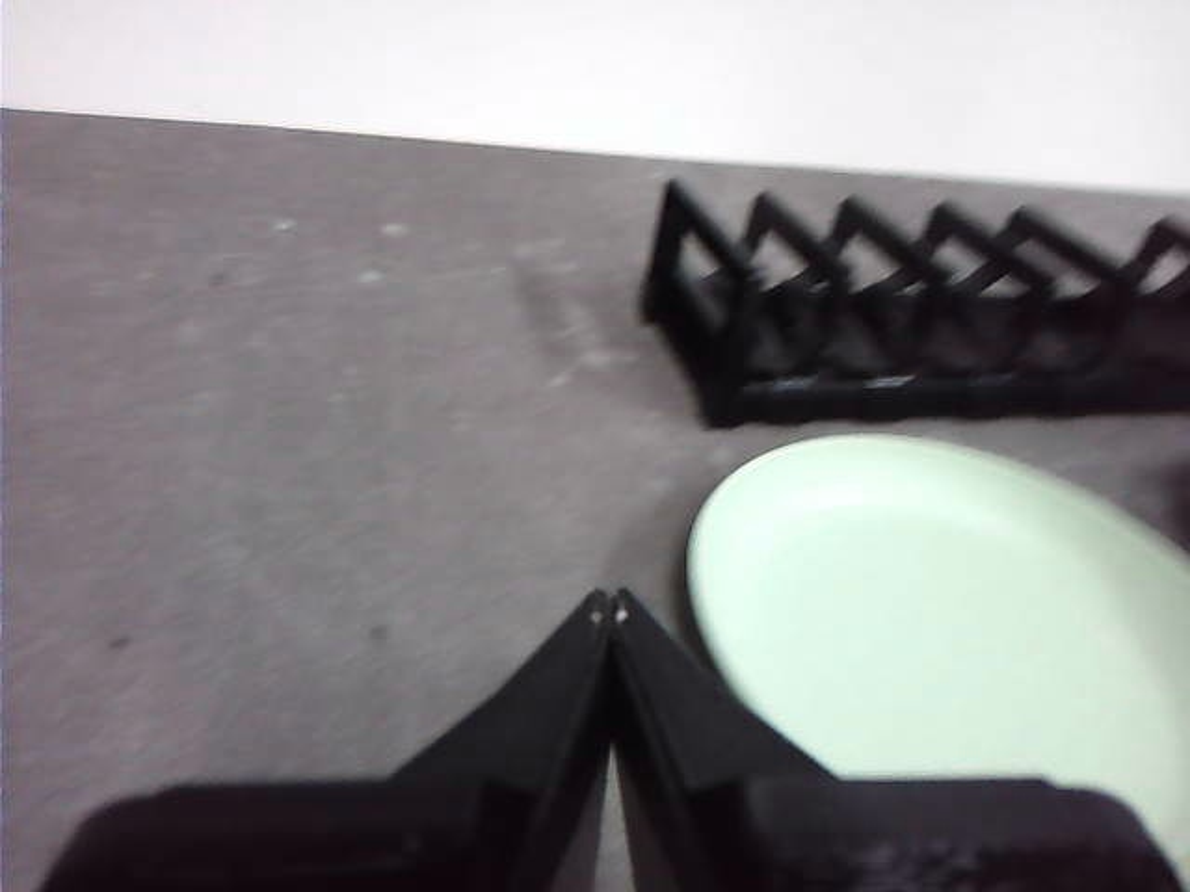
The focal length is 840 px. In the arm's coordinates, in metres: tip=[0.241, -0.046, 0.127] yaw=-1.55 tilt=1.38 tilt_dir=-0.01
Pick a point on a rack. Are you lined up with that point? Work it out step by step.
Rack: at (930, 316)
Where the gripper would land, going straight down: below the image
Gap right in the image ≈ 0.193 m
Gap up in the image ≈ 0.357 m
Image right, in the arm's axes = (cos(yaw), sin(yaw)) = (cos(-1.55), sin(-1.55)) = (0.021, -1.000)
Image up, in the arm's axes = (-sin(yaw), cos(yaw)) = (1.000, 0.021)
Move = gap right * image right + gap up * image up = 0.193 * (0.021, -1.000) + 0.357 * (1.000, 0.021) = (0.361, -0.186) m
Goal = tip + move = (0.241, -0.046) + (0.361, -0.186) = (0.602, -0.232) m
Distance to move = sqrt(0.361^2 + (-0.186)^2) = 0.406 m
Lined up (within 0.02 m)? 0.406 >= 0.02, so no
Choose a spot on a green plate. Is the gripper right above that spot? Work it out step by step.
Green plate: at (949, 616)
Where the gripper would land, going straight down: below the image
Gap right in the image ≈ 0.142 m
Gap up in the image ≈ 0.142 m
Image right, in the arm's axes = (cos(yaw), sin(yaw)) = (cos(-1.55), sin(-1.55)) = (0.021, -1.000)
Image up, in the arm's axes = (-sin(yaw), cos(yaw)) = (1.000, 0.021)
Move = gap right * image right + gap up * image up = 0.142 * (0.021, -1.000) + 0.142 * (1.000, 0.021) = (0.145, -0.139) m
Goal = tip + move = (0.241, -0.046) + (0.145, -0.139) = (0.386, -0.185) m
Distance to move = sqrt(0.145^2 + (-0.139)^2) = 0.201 m
Lined up (within 0.02 m)? 0.201 >= 0.02, so no
